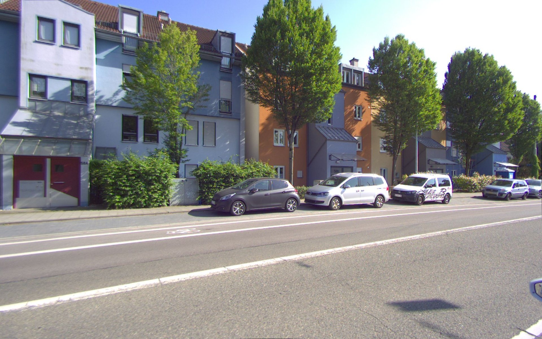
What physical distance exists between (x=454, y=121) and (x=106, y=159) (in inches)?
1128

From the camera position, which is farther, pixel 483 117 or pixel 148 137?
pixel 483 117

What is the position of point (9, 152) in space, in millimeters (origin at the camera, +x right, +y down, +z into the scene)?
(-10770, -739, 11351)

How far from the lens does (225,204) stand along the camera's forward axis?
10915mm

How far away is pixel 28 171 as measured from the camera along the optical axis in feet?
38.8

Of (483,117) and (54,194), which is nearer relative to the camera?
(54,194)

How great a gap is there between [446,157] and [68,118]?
34296 mm

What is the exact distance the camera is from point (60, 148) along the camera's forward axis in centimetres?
1225

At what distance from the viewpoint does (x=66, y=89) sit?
45.7 ft

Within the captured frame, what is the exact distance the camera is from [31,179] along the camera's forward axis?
11.9 m

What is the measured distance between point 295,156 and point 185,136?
8.64 metres

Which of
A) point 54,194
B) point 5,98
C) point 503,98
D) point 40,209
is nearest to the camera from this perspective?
point 40,209

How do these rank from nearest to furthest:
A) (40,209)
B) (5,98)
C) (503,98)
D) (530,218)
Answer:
(530,218)
(40,209)
(5,98)
(503,98)

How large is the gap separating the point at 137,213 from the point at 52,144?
5.20m

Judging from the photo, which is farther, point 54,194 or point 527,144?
point 527,144

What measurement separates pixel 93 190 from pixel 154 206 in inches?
139

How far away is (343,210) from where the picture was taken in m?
12.8

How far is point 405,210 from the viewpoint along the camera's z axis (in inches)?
472

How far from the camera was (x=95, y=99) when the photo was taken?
1503 cm

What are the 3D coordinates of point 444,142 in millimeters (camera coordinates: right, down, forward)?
(19099, -3067, 30991)

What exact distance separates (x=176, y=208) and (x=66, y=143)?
18.7 ft

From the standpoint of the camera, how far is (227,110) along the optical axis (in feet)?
61.2

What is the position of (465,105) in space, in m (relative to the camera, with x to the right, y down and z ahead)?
(17.49, -5.80, 25.30)
